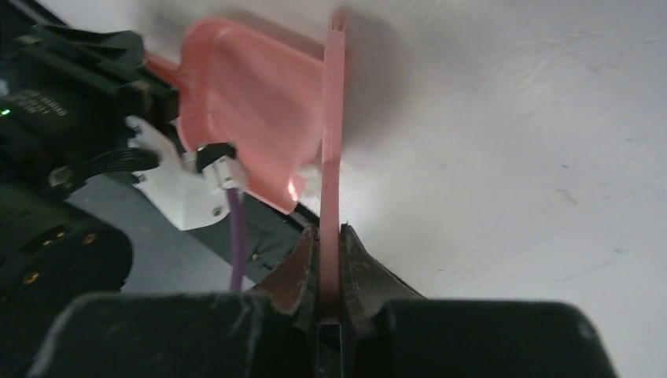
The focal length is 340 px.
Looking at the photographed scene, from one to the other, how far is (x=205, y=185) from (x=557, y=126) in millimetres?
232

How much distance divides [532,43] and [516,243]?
6.17 inches

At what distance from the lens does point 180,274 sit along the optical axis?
50.9 cm

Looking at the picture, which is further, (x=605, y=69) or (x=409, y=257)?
(x=409, y=257)

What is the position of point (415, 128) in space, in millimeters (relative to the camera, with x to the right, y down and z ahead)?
(63, -49, 262)

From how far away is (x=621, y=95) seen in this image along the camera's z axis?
20.4cm

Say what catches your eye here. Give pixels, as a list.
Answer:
- pink hand brush [330,157]

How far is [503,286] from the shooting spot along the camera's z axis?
0.309 meters

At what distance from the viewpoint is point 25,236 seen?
0.122 m

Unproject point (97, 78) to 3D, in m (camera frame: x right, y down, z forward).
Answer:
(-0.139, -0.067, 0.198)

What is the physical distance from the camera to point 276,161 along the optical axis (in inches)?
12.86

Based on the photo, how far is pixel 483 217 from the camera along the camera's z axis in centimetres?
28.0

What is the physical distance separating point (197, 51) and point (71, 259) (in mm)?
210

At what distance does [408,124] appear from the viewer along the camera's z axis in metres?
0.262

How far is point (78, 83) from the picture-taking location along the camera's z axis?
0.194m

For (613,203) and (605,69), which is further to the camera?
(613,203)

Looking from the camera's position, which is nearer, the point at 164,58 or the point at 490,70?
the point at 490,70

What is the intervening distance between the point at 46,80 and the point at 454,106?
0.855ft
